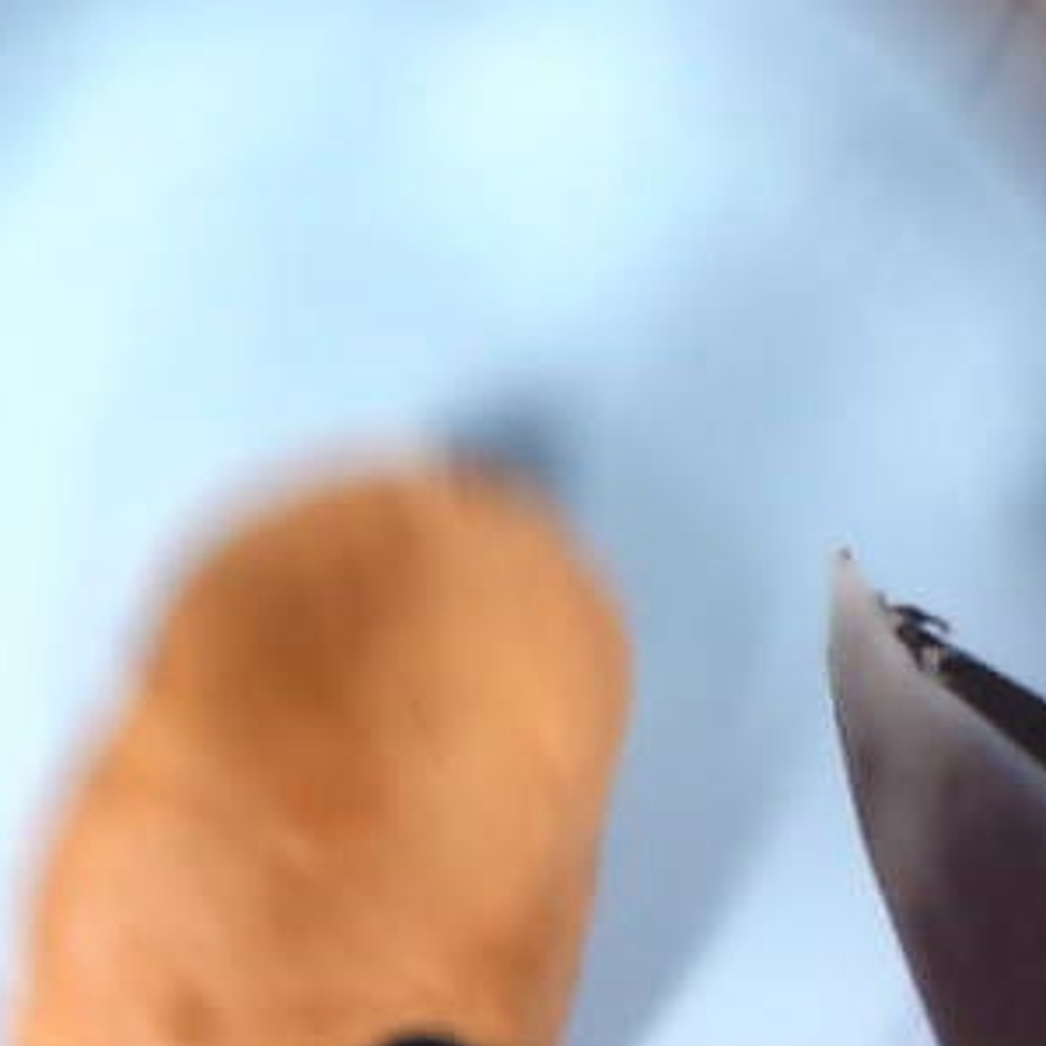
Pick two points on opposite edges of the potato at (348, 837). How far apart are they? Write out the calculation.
Physical size ≈ 5.4 cm
Edges: (71, 786), (597, 883)
Size in the image = √((597 - 71)² + (883 - 786)²) = 535 px
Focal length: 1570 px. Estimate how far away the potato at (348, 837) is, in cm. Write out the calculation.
Distance from the camera = focal length · physical size / size in the image = 1570 · 5.4 / 535 = 15.8 cm
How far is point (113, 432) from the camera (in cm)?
21.1
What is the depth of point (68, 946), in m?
0.156
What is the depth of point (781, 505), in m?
0.203
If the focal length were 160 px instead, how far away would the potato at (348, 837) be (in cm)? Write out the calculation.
Distance from the camera = focal length · physical size / size in the image = 160 · 5.4 / 535 = 1.6 cm
